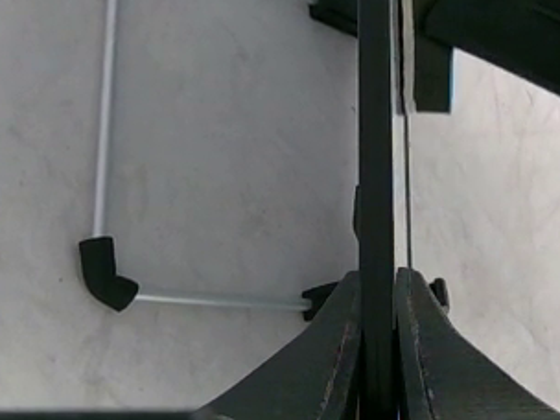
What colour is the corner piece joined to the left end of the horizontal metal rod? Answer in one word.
Black

Need the closer of the spot at (x=174, y=96) and the spot located at (x=376, y=118) to the camera. Answer in JSON.
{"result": "spot located at (x=376, y=118)"}

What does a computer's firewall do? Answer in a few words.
Filters network traffic

Camera distance of the spot at (x=312, y=48), in meters? Answer in JSON.
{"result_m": 0.349}

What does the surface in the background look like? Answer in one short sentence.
It is a plain, pale grey surface with faint marks.

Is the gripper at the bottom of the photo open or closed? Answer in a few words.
It looks closed.

